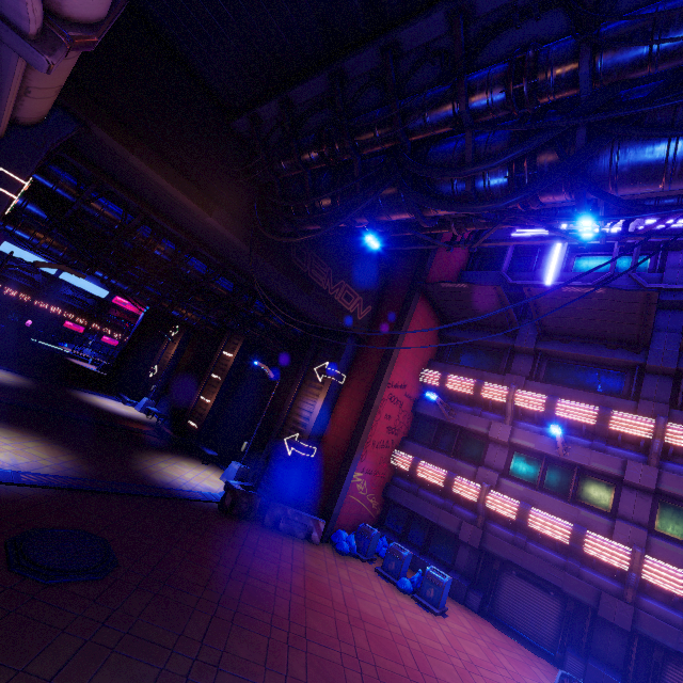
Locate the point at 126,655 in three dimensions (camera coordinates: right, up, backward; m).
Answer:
(-3.60, -5.26, -5.71)

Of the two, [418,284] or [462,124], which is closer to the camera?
[462,124]

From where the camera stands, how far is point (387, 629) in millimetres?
9891

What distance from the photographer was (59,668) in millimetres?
5066

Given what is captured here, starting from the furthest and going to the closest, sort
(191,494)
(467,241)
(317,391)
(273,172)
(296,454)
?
(317,391) > (296,454) > (467,241) > (191,494) > (273,172)

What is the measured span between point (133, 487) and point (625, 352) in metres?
20.1

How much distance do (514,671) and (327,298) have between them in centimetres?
1430

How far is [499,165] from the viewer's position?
250 inches

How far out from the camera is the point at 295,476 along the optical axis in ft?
52.4

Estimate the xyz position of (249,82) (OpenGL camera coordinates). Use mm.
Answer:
(-2652, 7436, -9812)

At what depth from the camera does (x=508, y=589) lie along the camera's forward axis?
549 inches

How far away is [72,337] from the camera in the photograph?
49938 millimetres

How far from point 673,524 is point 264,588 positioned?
1428 centimetres

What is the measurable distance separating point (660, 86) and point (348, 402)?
14.4 metres

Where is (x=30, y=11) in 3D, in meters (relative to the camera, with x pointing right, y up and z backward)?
(-3.53, 3.75, -3.88)

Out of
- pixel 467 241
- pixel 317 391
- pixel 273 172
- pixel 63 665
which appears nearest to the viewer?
pixel 63 665

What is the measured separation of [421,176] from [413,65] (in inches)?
83.9

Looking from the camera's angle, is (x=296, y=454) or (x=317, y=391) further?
(x=317, y=391)

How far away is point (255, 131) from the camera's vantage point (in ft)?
34.3

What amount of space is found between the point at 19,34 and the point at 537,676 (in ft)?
61.5

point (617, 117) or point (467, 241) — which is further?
point (467, 241)

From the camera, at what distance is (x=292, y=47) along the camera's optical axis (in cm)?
834

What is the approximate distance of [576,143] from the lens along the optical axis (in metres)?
5.92
